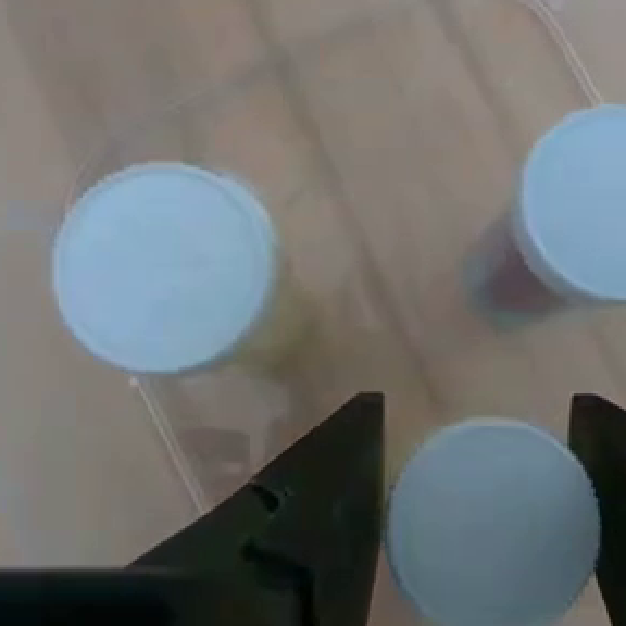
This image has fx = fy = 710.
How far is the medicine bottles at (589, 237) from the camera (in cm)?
9.4
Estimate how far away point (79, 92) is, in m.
0.16
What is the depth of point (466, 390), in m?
0.15
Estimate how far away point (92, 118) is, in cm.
15.7
